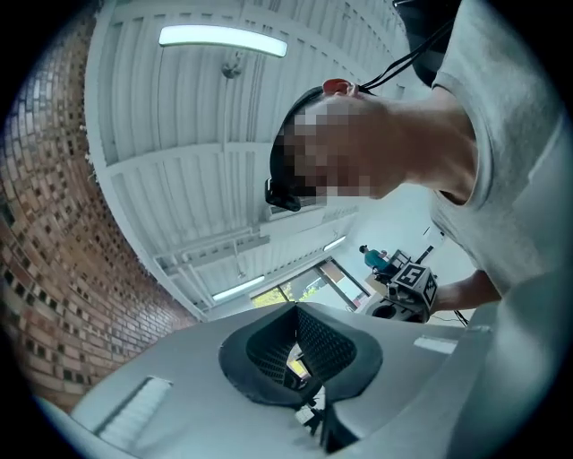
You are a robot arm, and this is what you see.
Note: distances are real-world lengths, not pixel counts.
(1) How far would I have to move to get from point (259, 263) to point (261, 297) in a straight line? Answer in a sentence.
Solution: In the real scene, point (259, 263) and point (261, 297) are separated by 1.21m, point to point.
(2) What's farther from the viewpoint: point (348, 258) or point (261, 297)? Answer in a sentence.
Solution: Of point (348, 258) and point (261, 297), the one farther from the camera is point (348, 258).
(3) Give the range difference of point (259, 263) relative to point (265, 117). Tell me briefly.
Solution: The depth of point (259, 263) exceeds that of point (265, 117) by 1.74m.
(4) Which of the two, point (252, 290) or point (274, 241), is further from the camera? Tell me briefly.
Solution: For point (252, 290) versus point (274, 241), the deeper object is point (252, 290).
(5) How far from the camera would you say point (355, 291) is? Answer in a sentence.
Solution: The distance from the camera to point (355, 291) comes out to 3.76m.
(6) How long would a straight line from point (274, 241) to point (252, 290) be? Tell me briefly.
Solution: Going straight from point (274, 241) to point (252, 290) covers 1.82m.
